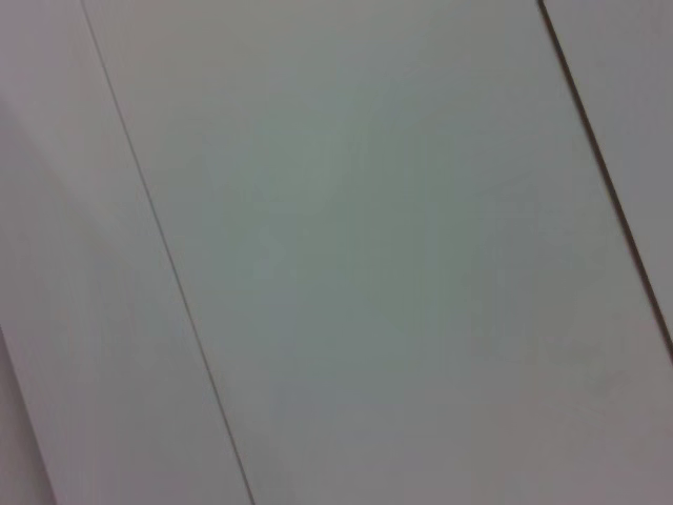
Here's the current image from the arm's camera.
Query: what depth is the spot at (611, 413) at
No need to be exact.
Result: Roughly 0.38m.
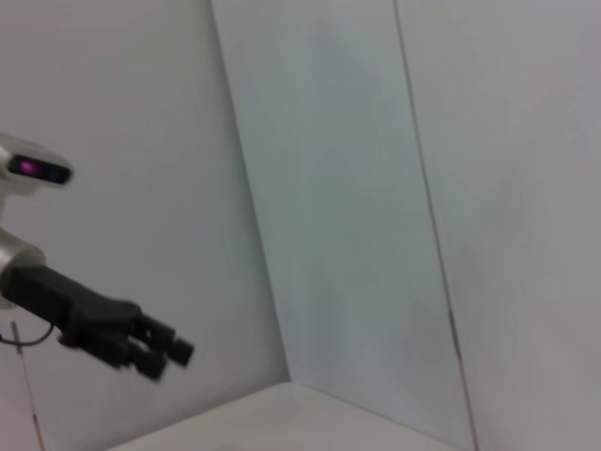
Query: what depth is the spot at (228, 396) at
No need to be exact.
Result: Roughly 0.92m.
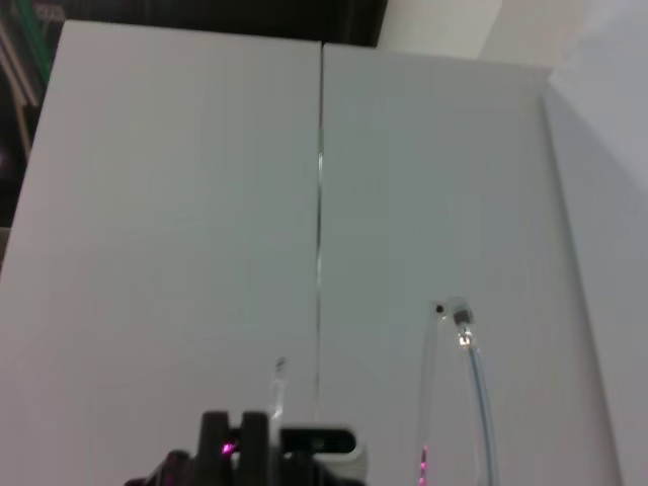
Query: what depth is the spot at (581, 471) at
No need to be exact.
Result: Roughly 0.76m.
